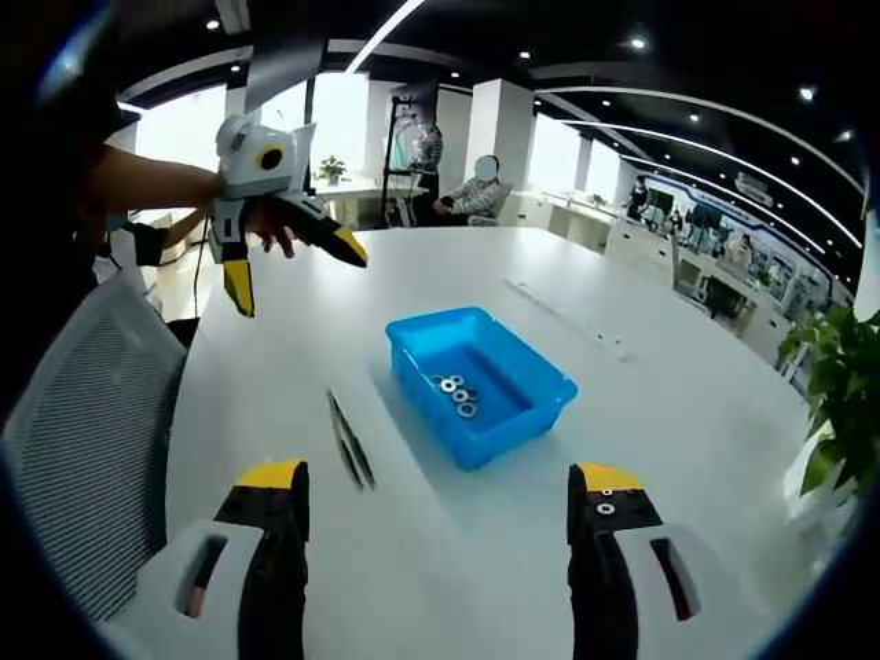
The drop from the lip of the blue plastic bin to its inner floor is 2.0 inches.
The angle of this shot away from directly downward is 58°.
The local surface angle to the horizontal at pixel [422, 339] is 84°.
